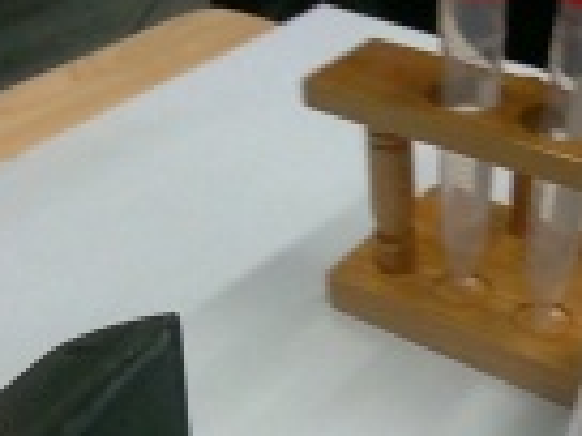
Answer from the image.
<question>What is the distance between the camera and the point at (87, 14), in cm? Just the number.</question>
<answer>223.2</answer>
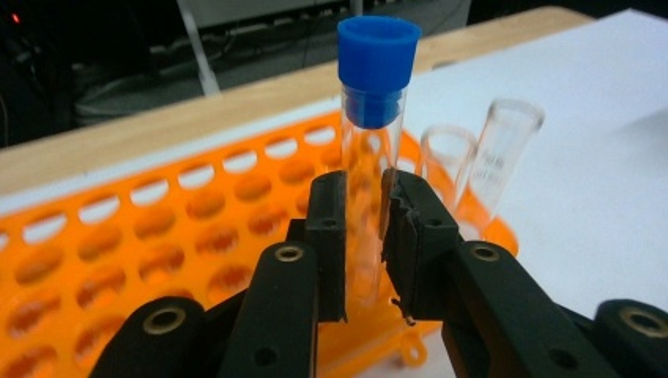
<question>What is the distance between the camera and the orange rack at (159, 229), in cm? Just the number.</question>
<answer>15.0</answer>
